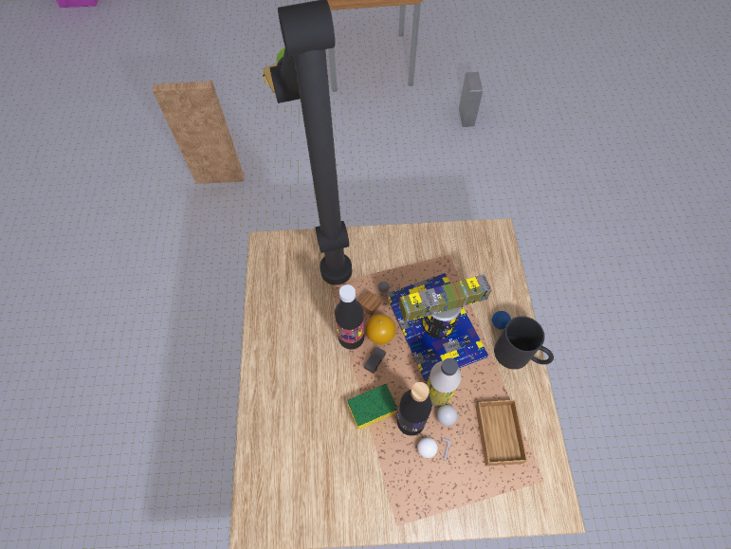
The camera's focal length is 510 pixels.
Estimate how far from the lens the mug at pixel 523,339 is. 115cm
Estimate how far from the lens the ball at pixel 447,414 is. 104cm
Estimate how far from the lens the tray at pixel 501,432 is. 106cm
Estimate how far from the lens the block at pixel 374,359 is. 112cm
